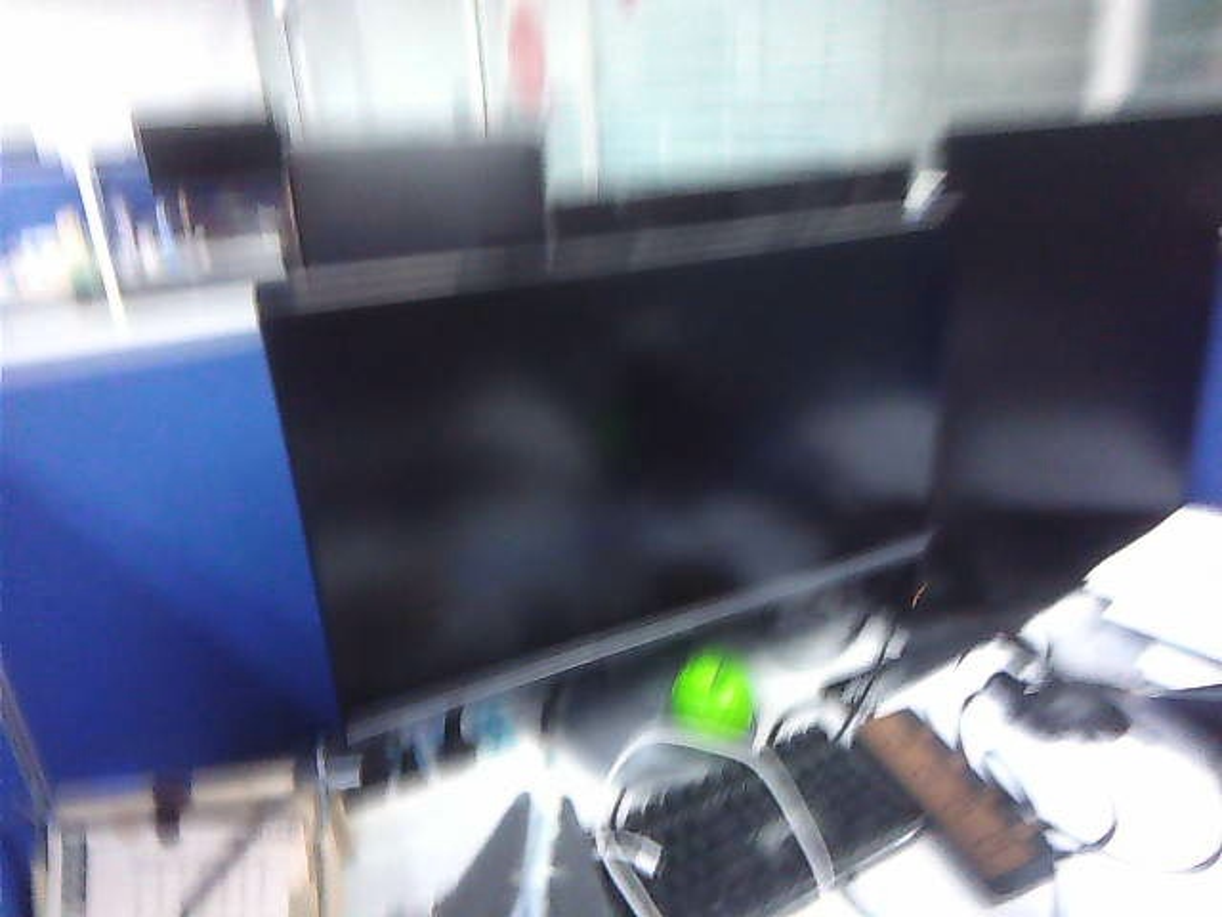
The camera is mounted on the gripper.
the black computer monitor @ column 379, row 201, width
4.2 in
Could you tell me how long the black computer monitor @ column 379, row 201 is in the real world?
10.3 in
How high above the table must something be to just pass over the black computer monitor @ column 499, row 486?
18.5 in
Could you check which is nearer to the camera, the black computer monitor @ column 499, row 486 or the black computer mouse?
the black computer monitor
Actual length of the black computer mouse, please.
4.4 in
